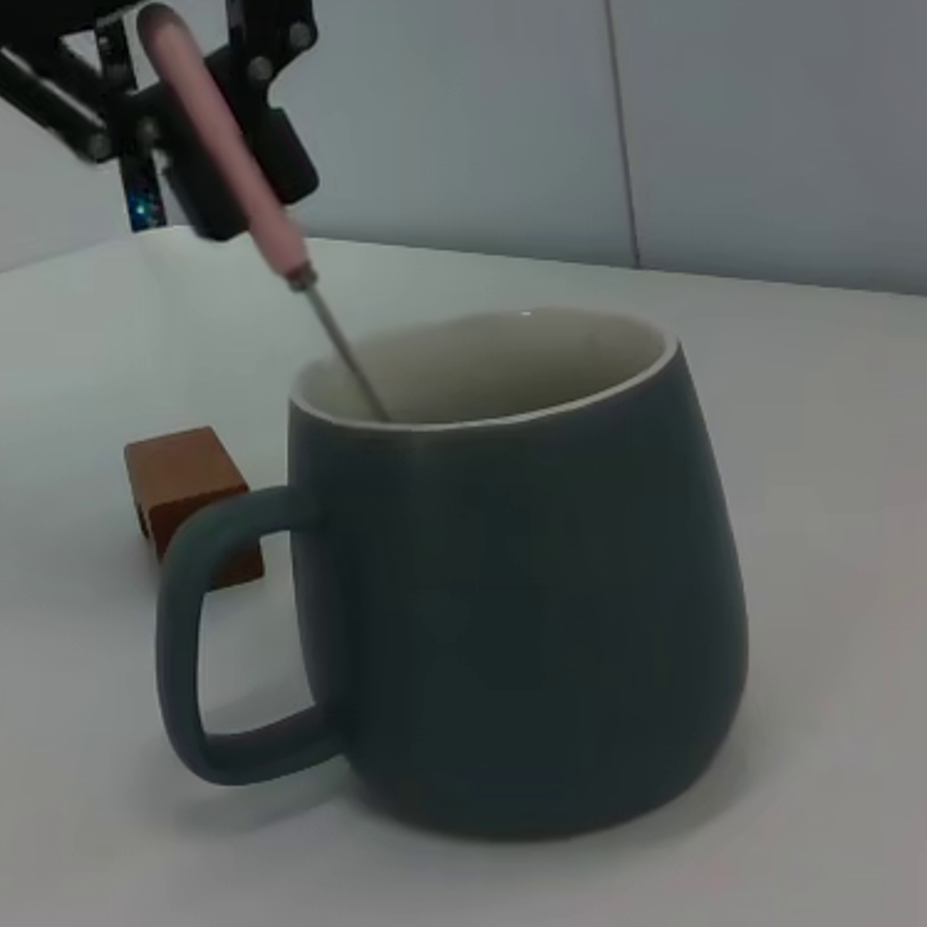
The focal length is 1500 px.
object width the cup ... 112 mm
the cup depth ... 272 mm
